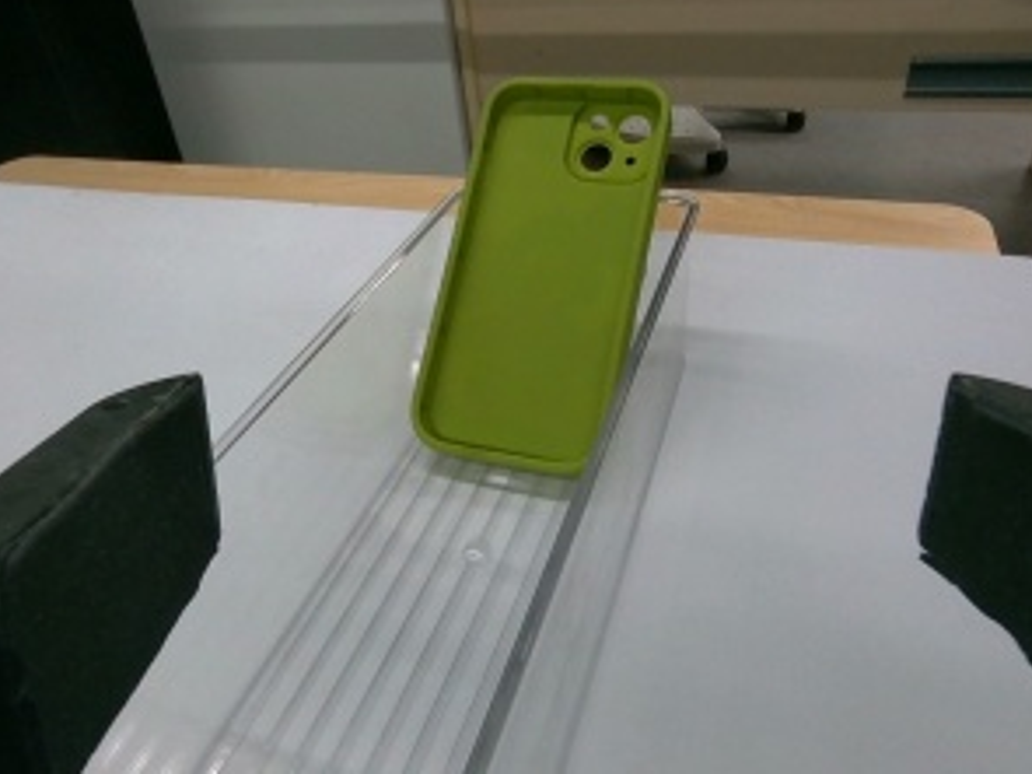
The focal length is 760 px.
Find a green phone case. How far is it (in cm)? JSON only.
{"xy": [543, 271], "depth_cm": 29.3}
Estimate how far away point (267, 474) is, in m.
0.22
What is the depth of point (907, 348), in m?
0.32
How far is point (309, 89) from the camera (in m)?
1.66
